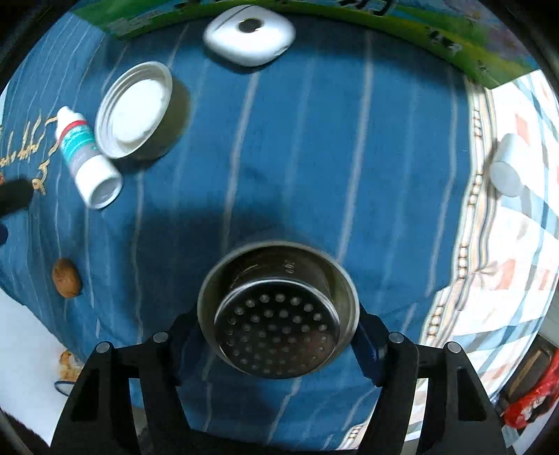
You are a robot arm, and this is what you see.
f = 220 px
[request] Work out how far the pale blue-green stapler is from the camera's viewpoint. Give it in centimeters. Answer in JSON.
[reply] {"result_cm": null}
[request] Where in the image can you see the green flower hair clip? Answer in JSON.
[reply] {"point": null}
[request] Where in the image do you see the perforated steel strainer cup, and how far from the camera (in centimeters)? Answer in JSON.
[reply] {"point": [277, 315], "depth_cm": 6.9}
